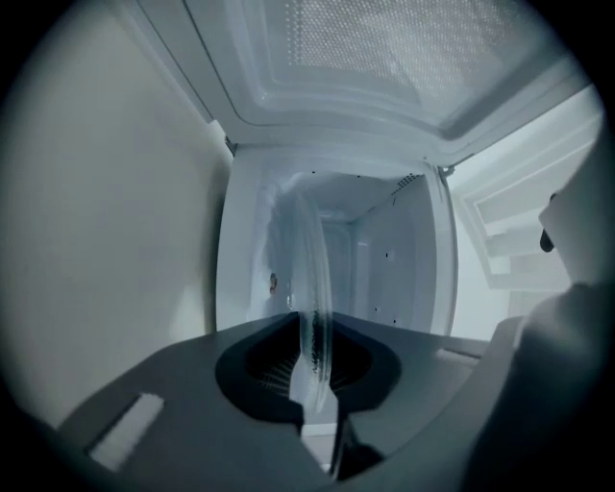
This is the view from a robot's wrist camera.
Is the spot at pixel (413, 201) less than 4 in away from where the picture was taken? no
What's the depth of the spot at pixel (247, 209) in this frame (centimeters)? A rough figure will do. It's roughly 11 cm from the lens.
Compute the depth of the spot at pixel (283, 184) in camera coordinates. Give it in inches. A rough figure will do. The depth is 7 in.
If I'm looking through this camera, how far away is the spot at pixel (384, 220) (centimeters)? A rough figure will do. Looks like 22 cm.
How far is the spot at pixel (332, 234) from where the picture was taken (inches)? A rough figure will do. Depth: 15 in.
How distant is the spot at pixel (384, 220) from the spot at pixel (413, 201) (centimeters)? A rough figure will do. The distance is about 8 cm.
